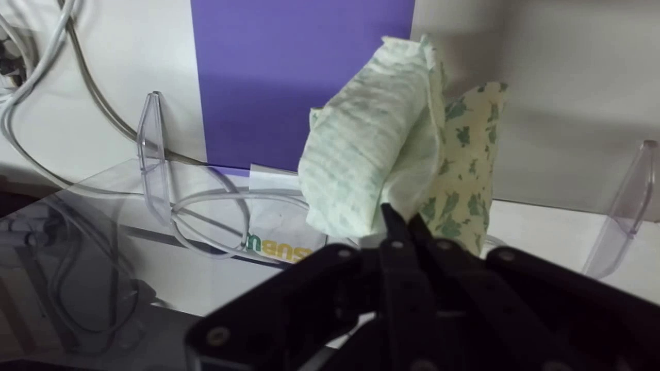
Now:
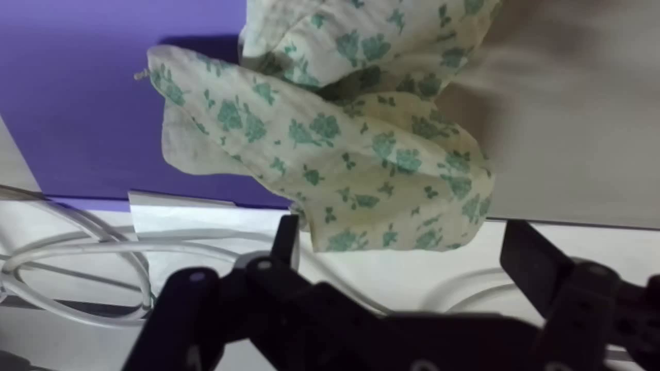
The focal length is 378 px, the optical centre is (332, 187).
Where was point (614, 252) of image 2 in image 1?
[532, 224]
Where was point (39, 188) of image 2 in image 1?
[206, 160]
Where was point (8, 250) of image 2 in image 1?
[176, 199]
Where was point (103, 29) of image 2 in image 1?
[260, 81]
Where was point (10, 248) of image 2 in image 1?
[178, 198]
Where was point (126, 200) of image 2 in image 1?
[248, 169]
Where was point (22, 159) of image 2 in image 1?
[204, 142]
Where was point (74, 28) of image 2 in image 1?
[248, 80]
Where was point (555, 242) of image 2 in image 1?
[492, 213]
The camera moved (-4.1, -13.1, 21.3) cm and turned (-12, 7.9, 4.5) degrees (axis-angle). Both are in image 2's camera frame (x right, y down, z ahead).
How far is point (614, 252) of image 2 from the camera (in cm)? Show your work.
Match in image 1: (532, 224)
Lens distortion: small
Without the rotation = (532, 224) rotated by (12, -7.9, -4.5) degrees = (469, 132)
Shift in x = 469 - 614 = -145 px
Pixels from centre = 469 - 332 = 137 px
Depth = (focal length × move right - pixels from centre × move ahead) / shift = (378 × (-4.1) - 137 × 21.3) / (-145) = (-1549.8 - 2918.1) / (-145) = -4467.9 / (-145) = 30.8 cm
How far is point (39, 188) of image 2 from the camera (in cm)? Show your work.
Match in image 1: (206, 160)
Lens distortion: small
Without the rotation = (206, 160) rotated by (12, -7.9, -4.5) degrees = (134, 87)
Shift in y = 87 - 188 = -101 px
Pixels from centre = 87 - 187 = -100 px
Depth = (focal length × move down - pixels from centre × move ahead) / shift = (378 × (-13.1) - (-100) × 21.3) / (-101) = (-4951.8 - (-2130)) / (-101) = -2821.8 / (-101) = 27.9 cm
